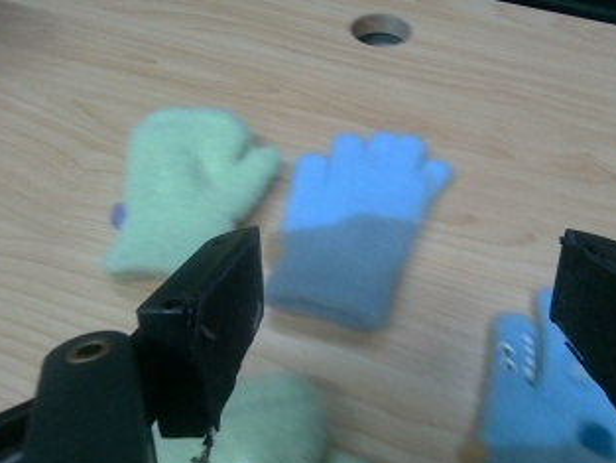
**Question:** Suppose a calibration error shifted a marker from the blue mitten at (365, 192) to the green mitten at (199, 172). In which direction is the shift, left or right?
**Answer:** left

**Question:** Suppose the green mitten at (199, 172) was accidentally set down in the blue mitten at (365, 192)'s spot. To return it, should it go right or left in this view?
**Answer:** left

